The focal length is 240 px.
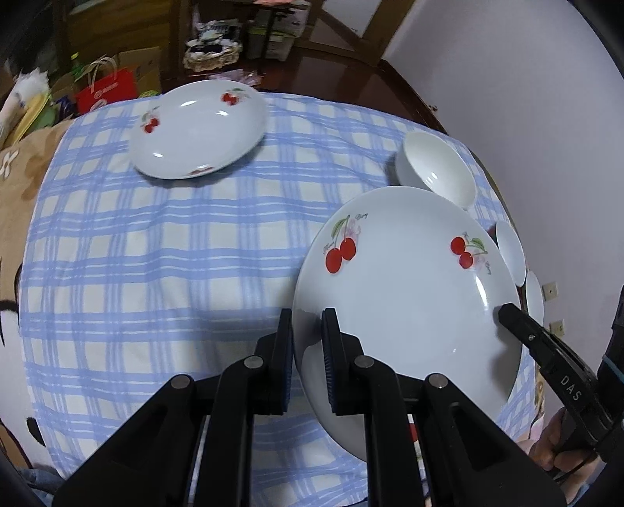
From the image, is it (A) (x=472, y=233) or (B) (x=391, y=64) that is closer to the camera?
(A) (x=472, y=233)

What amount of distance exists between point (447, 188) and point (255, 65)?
4.184 ft

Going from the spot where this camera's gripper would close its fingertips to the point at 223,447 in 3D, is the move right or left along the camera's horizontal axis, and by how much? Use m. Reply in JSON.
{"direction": "left", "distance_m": 0.020}

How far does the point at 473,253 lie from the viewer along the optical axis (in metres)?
0.17

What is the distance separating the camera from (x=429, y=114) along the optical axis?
1.29 metres

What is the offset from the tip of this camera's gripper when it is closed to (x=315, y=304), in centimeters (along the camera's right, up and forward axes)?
(0.4, 0.9, -0.9)

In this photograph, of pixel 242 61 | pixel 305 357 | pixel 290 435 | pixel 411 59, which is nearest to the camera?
pixel 305 357

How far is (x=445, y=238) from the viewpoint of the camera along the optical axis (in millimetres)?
169

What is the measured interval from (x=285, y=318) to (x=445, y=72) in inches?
70.47

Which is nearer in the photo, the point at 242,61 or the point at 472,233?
the point at 472,233

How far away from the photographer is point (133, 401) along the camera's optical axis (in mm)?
141

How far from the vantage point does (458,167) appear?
1.012 ft

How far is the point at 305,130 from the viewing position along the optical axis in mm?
302

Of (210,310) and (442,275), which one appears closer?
(442,275)

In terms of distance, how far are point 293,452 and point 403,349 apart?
0.448 ft

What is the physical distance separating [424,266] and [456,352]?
7.4 cm

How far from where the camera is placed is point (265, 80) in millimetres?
983

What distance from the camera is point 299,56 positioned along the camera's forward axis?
4.161 ft

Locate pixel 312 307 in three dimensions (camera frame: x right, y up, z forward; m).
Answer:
(0.002, -0.027, 0.120)

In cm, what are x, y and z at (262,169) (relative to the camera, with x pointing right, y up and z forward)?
(-5.3, 9.7, 26.2)

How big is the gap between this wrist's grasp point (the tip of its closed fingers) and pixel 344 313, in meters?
0.02

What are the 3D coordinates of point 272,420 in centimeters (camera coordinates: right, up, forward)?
(-3.2, -14.5, 17.2)

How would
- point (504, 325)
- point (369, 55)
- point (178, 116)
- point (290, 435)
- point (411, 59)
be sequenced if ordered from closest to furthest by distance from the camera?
point (504, 325) → point (290, 435) → point (178, 116) → point (411, 59) → point (369, 55)

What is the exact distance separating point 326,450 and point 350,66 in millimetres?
2107

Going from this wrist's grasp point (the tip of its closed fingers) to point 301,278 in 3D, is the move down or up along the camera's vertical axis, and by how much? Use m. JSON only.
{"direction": "up", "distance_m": 0.023}

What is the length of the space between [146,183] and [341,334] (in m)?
0.26

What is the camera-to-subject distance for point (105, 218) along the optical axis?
193mm
